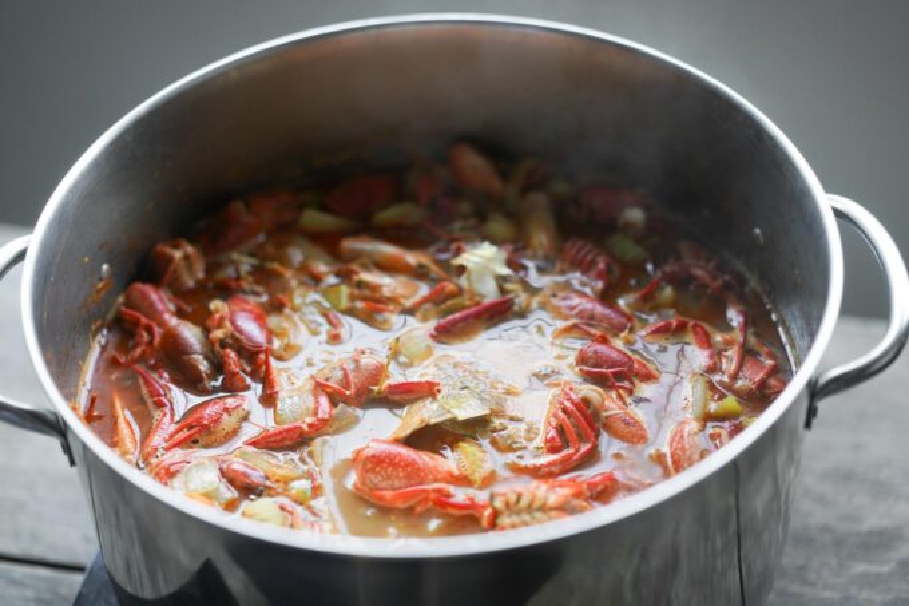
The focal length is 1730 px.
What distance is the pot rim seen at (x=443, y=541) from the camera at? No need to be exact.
approx. 26 in
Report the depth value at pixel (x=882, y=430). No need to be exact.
approx. 38 in
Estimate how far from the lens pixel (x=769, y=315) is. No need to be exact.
approx. 37 in
